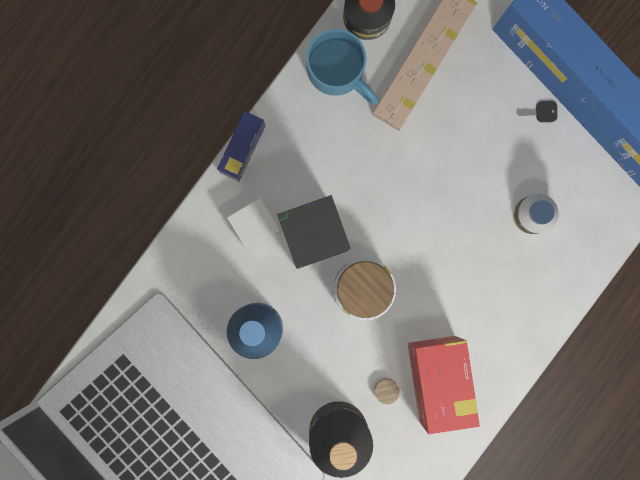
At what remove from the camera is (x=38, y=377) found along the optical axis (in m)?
2.81

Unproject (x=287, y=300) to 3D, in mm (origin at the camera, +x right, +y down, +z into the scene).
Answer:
(-42, 79, 2073)

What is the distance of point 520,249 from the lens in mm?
2077

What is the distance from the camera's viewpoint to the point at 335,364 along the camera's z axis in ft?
6.80

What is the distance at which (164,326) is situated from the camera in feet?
6.76

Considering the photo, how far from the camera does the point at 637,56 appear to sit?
2.83 meters

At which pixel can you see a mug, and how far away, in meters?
(338,64), 2.077 meters

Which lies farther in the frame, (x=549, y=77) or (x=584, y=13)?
(x=584, y=13)

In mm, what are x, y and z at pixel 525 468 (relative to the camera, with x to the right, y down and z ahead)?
(363, 403, 2813)

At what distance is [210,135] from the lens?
2.82m

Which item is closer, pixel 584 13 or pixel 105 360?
pixel 105 360

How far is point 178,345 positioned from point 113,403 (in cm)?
11.2

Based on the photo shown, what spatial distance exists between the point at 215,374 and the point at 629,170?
0.59m

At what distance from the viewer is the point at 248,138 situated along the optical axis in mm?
1993

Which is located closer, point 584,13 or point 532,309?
point 532,309

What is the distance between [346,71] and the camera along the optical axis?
2.08 meters

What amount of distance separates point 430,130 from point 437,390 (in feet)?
1.19

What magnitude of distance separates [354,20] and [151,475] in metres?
0.64
